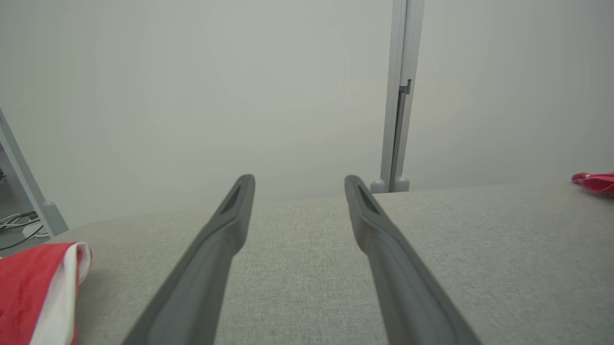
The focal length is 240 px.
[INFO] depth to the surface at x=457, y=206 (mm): 307
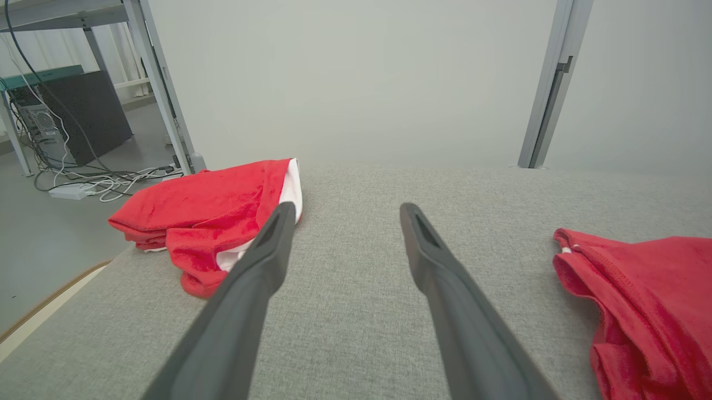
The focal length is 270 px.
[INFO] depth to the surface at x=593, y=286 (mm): 180
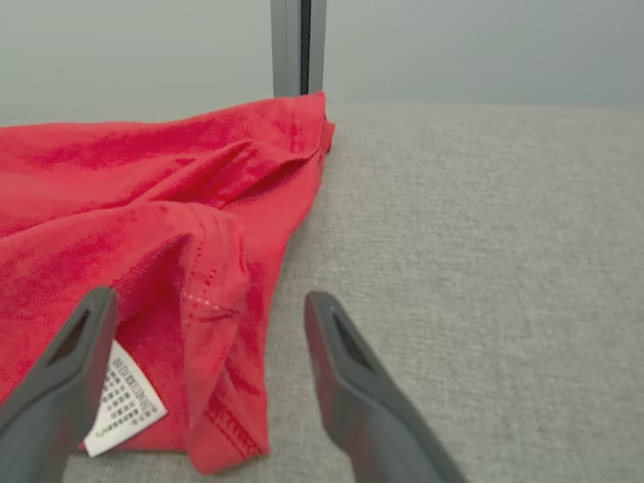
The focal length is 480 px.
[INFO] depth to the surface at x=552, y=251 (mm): 215
